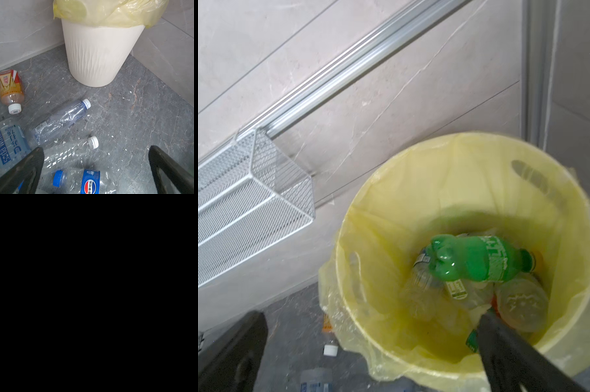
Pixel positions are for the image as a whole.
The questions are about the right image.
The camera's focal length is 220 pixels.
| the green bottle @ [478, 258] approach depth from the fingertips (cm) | 17 |
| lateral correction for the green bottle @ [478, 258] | right |
